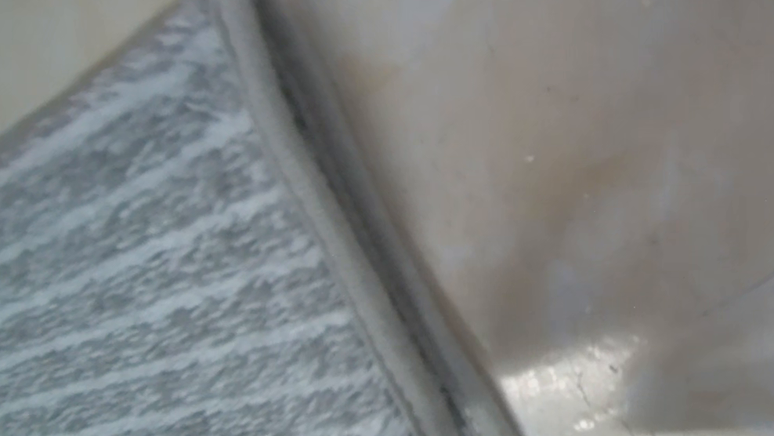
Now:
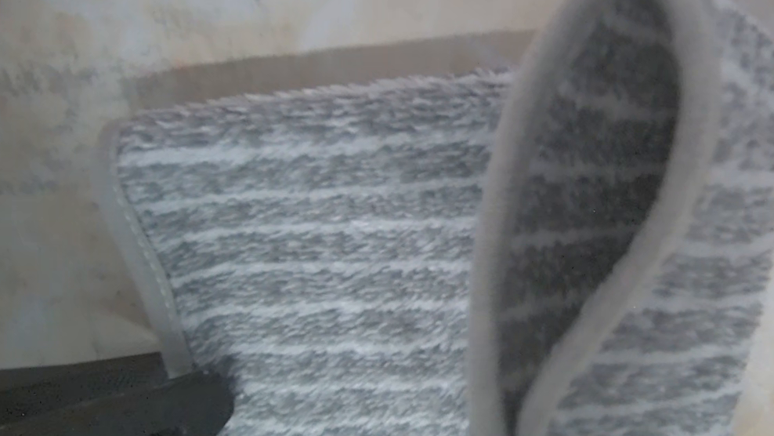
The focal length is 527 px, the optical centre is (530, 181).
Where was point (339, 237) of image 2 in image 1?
out of view
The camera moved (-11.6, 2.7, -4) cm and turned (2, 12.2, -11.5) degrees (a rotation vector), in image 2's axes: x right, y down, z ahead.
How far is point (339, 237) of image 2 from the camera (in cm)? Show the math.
Match in image 1: out of view, so can't triangulate
Estimated depth ≈ 14.4 cm
